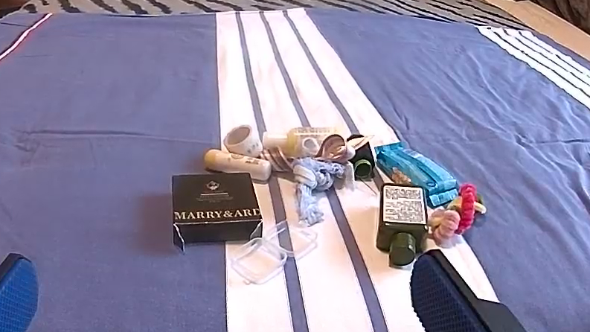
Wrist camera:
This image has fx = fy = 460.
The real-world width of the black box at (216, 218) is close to 0.07 m.
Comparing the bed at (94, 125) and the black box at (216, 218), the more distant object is the bed.
